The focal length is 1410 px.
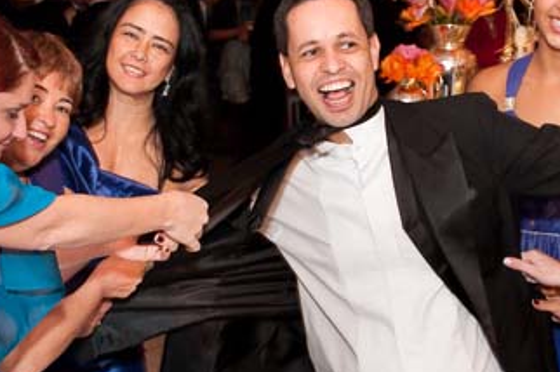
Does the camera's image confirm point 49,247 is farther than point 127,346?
No

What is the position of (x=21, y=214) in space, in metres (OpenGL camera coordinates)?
(-0.41, -0.05, -2.24)

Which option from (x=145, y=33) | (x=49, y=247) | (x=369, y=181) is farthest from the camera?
(x=145, y=33)

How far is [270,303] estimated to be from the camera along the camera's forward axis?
3.10 meters

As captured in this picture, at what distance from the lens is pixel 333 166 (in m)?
2.82

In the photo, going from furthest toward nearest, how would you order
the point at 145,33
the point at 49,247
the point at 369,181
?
1. the point at 145,33
2. the point at 369,181
3. the point at 49,247

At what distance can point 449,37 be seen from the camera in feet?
12.6

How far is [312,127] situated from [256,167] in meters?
0.14

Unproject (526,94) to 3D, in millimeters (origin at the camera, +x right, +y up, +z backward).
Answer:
(595, 220, -3452)

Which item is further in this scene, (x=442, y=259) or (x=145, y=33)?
(x=145, y=33)

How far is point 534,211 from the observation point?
132 inches

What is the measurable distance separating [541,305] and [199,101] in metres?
1.03

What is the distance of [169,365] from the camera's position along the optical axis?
10.5ft

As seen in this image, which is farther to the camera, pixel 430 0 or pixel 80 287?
pixel 430 0

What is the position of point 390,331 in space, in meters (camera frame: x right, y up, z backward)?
(0.22, -0.28, -2.76)

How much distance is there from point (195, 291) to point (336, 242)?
0.44 m

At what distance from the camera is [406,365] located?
9.03 ft

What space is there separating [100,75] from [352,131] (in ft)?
3.01

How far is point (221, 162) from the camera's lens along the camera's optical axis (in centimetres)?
1159

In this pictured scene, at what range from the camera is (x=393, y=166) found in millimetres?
2756

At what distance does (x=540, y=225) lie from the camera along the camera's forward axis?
131 inches

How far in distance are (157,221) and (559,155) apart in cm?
79

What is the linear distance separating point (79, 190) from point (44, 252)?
799 mm
